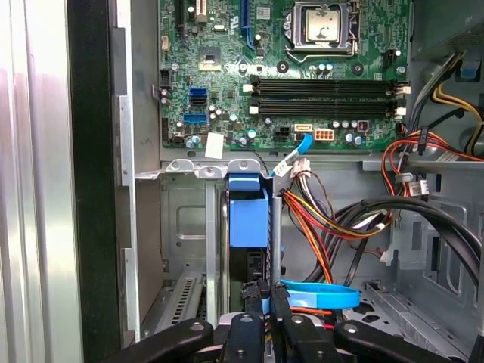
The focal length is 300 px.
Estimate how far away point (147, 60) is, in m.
0.259
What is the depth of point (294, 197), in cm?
26.9
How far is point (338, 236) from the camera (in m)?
0.249
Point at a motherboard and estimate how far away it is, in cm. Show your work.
Position in the image: (262, 73)
Edge pixels: (159, 75), (405, 75)
Size in the image = 405 - 159 = 246 px
True size ~ 24.3 cm
Depth = focal length * true size / size in the image = 300 * 24.3 / 246 = 29.6 cm
